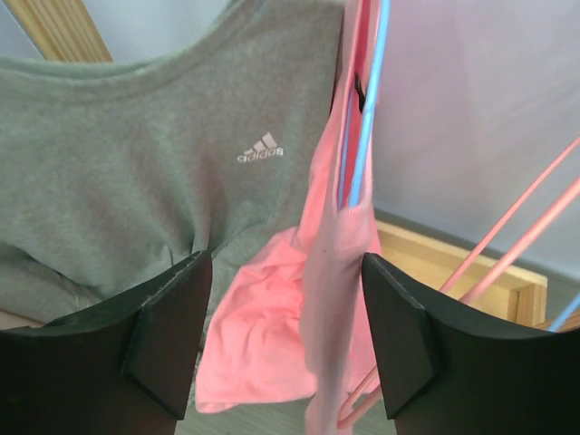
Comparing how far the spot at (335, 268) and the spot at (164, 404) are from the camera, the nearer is the spot at (164, 404).
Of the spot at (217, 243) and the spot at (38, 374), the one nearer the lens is the spot at (38, 374).
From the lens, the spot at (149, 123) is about 28.1 cm away.
